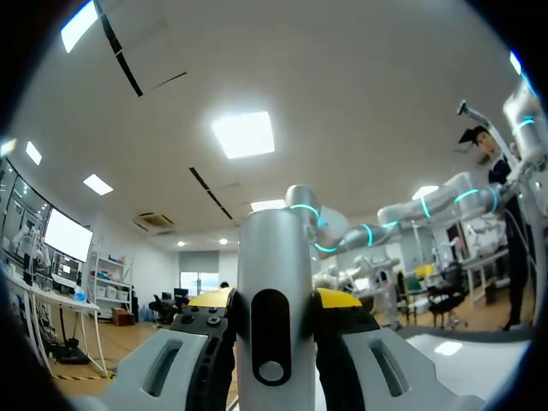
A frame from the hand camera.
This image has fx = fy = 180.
(1) Compute the depth of the surface at (x=145, y=246) in camera coordinates. (Unit: cm) Number only.
Solution: 413
(2) Tell me how far into the scene the surface at (x=241, y=279) sits, measured from the camera. (Unit: cm) Number only.
Solution: 10
(3) Find out if the surface at (x=140, y=225) is farther than 200 centimetres from the camera
Solution: Yep
(4) Is it more than 100 centimetres from the camera to the surface at (x=318, y=83)?
Solution: Yep
(5) Distance from camera to the surface at (x=394, y=157): does it exceed 400 centimetres?
Solution: Nope
